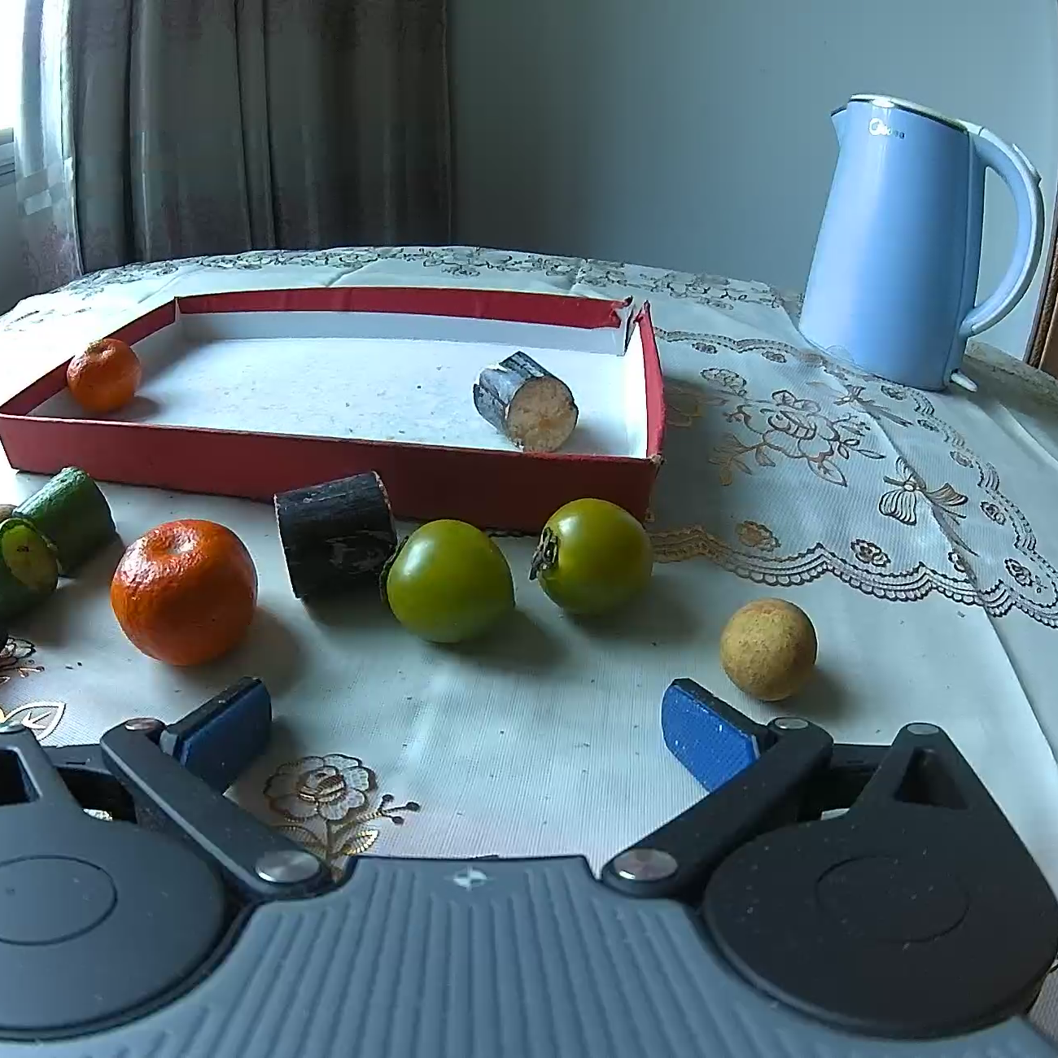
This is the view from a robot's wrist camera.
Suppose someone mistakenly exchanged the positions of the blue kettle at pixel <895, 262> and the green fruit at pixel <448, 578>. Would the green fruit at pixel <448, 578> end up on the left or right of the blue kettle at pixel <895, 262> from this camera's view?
right
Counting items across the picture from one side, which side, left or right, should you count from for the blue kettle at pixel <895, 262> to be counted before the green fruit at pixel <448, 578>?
right
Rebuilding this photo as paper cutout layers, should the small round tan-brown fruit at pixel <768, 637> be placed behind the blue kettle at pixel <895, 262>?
no
